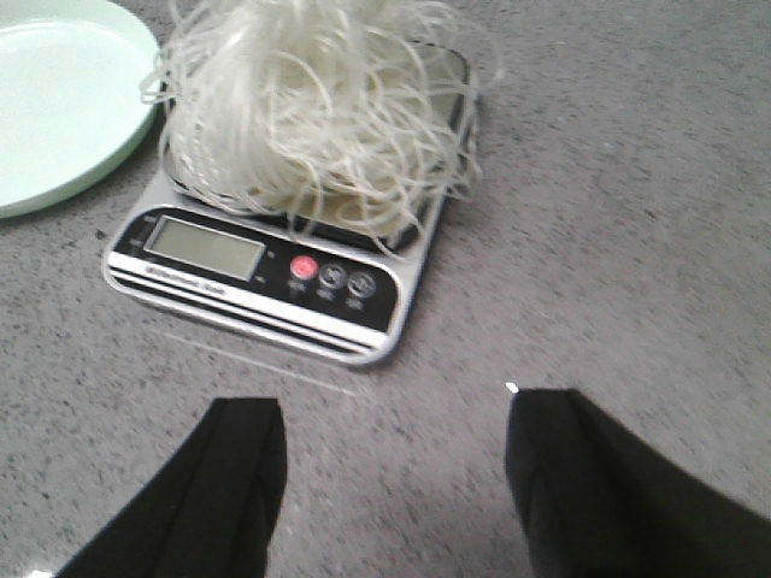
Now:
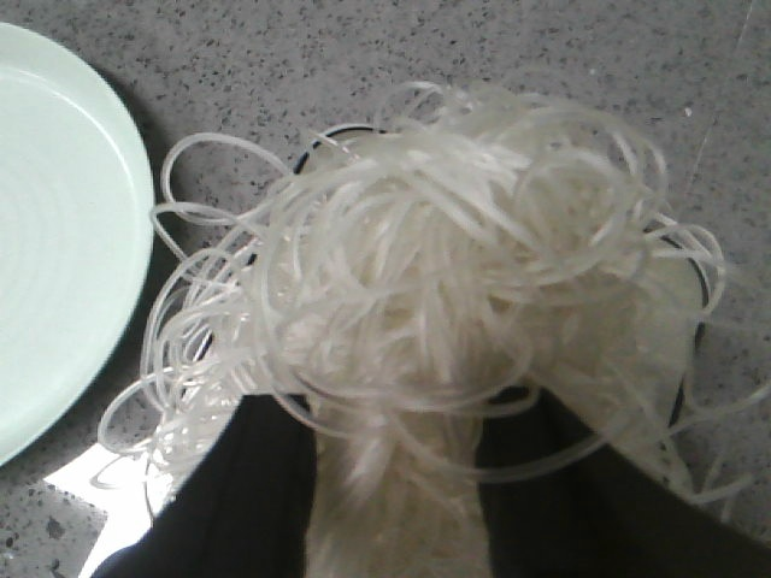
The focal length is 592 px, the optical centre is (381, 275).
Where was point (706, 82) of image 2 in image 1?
[487, 20]
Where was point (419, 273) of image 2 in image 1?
out of view
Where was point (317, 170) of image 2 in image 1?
out of view
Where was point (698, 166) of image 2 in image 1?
[484, 55]
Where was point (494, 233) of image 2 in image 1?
out of view
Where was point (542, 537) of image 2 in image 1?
on the gripper
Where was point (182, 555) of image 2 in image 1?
on the gripper
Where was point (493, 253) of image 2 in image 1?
out of view
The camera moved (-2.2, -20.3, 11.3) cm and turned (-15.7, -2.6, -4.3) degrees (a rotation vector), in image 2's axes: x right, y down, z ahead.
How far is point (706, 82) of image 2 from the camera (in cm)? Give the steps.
Match in image 1: (487, 20)
Lens distortion: small
Without the rotation = (487, 20) rotated by (15.7, 2.6, 4.3) degrees = (566, -196)
Parallax in y = -196 - 82 = -278 px
Pixels from centre = -196 - 275 = -471 px
Depth = (focal length × move down - pixels from centre × move ahead) / parallax = (592 × (-20.3) - (-471) × 11.3) / (-278) = (-12017.6 - (-5322.3)) / (-278) = -6695.3 / (-278) = 24.1 cm
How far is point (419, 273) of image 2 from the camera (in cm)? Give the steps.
Match in image 1: out of view, so can't triangulate
Depth by eye ≈ 11.4 cm
